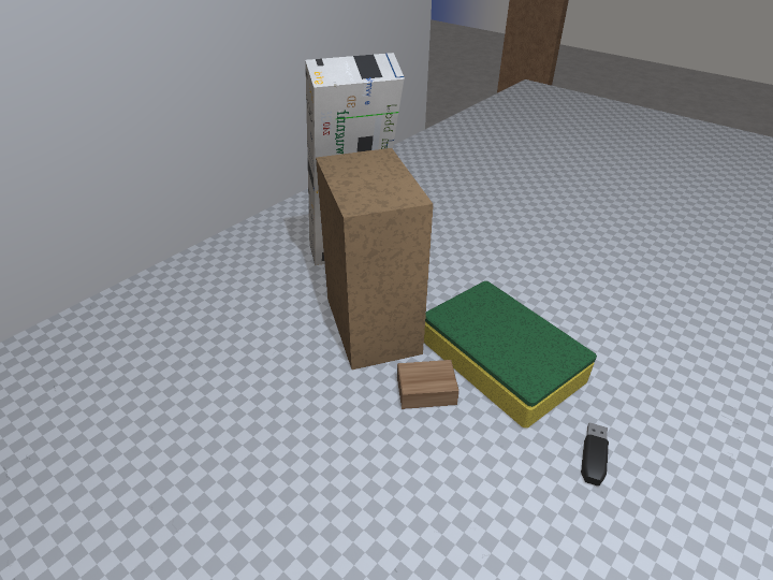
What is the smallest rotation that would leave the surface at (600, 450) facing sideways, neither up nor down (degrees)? 88
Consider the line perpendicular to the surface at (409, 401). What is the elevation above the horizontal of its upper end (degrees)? 0
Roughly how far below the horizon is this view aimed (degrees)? 39
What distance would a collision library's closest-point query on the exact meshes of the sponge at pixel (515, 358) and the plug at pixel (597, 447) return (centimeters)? 2.4
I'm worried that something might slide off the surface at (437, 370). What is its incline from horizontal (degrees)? 0
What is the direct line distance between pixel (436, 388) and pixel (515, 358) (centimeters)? 6.0
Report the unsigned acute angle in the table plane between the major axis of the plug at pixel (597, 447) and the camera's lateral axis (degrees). 69
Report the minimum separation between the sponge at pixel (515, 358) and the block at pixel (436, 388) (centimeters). 0.5
